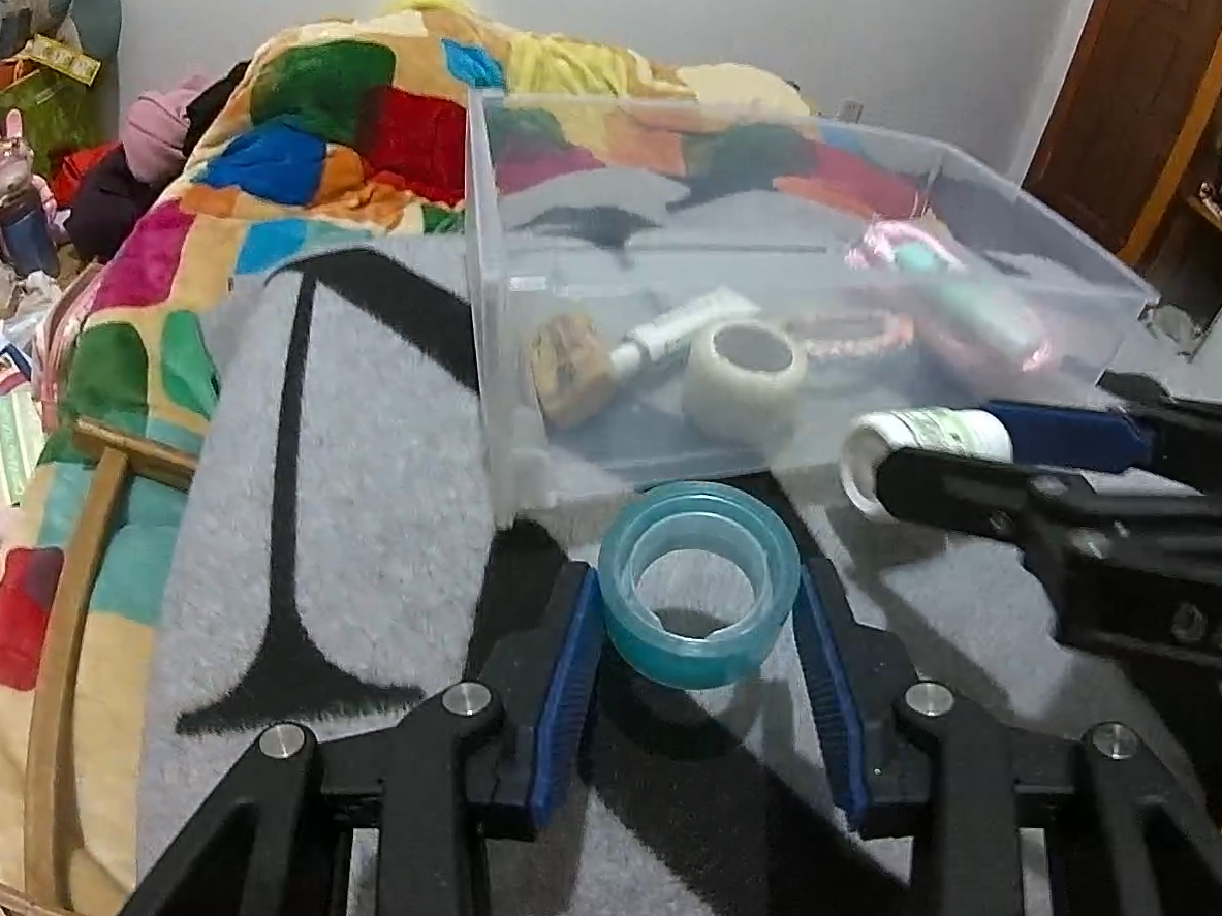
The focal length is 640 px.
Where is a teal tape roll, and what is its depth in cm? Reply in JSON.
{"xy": [714, 518], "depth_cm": 12.7}
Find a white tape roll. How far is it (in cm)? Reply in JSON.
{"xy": [749, 370], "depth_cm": 16.4}
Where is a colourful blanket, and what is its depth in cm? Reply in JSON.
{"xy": [341, 131], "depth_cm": 51.7}
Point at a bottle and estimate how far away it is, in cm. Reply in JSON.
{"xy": [978, 435], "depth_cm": 16.9}
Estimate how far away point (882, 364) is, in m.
0.180
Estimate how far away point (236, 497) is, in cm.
14.9
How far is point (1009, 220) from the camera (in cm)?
28.3
